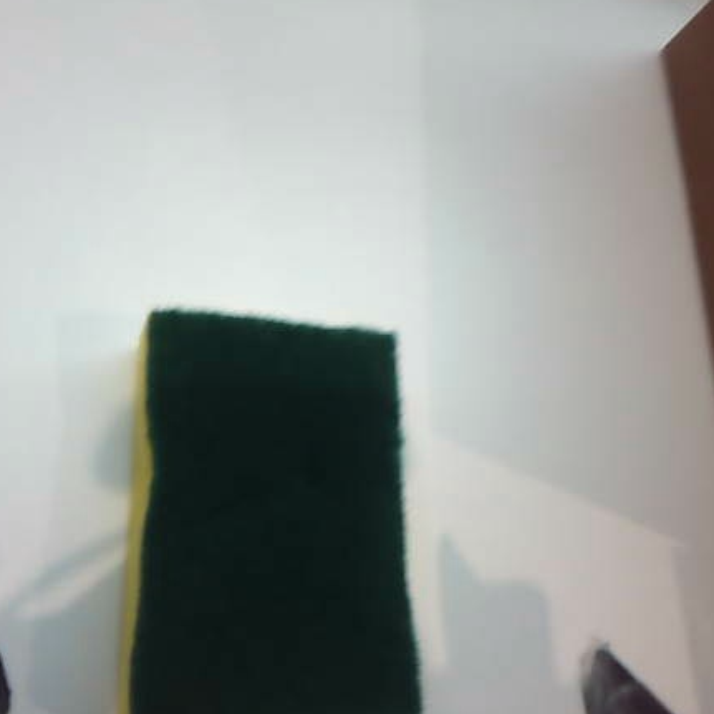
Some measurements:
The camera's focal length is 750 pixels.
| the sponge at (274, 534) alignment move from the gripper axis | Left by 1 cm / down by 4 cm. |
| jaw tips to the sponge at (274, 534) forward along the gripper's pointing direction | 8 cm. |
